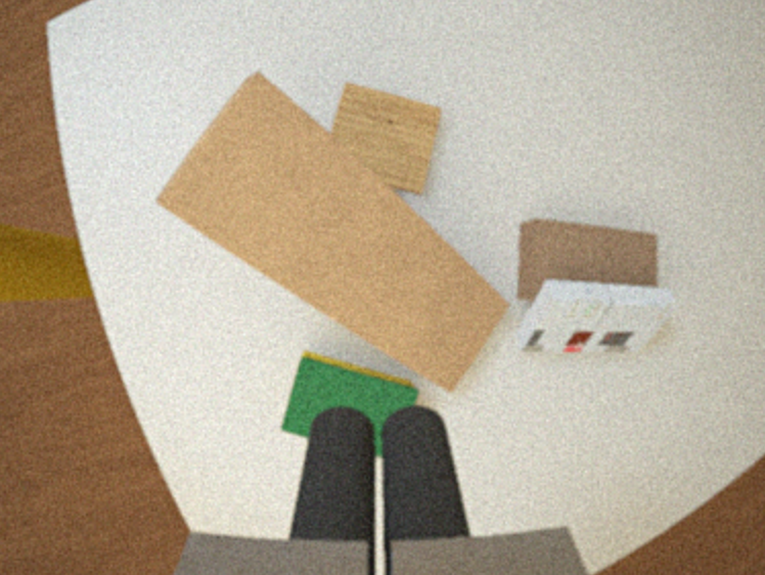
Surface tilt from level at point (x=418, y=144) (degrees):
0
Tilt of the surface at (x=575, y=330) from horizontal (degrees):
50
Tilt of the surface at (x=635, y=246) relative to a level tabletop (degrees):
0
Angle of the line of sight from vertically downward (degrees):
7
